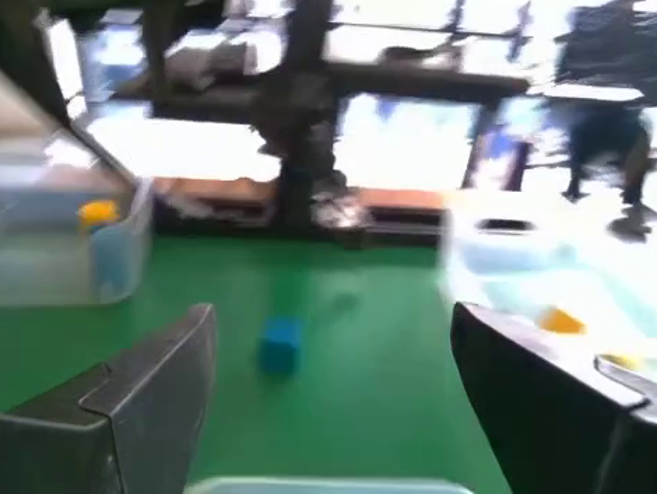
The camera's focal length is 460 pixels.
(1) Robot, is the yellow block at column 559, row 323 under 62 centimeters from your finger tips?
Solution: Yes
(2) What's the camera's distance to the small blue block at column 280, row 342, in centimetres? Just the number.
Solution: 33.7
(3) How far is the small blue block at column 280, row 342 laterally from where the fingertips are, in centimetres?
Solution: 2.4 left
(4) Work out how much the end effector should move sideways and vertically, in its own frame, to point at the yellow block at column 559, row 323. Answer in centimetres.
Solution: 20.8 right and 14.0 down
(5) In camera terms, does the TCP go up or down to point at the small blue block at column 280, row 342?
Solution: down
